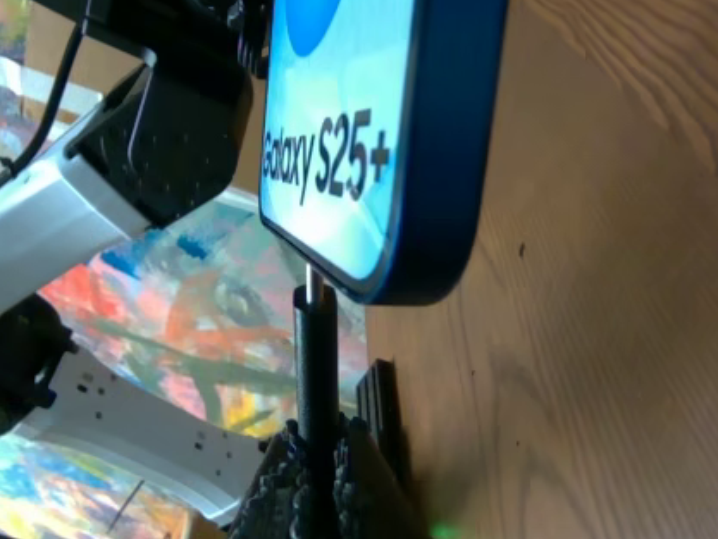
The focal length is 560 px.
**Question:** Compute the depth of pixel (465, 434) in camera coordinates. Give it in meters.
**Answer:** 0.503

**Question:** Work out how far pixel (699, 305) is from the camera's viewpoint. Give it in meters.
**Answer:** 0.334

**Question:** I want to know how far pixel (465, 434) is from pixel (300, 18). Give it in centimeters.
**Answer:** 45.8

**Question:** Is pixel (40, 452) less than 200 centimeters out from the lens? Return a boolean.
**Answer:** True

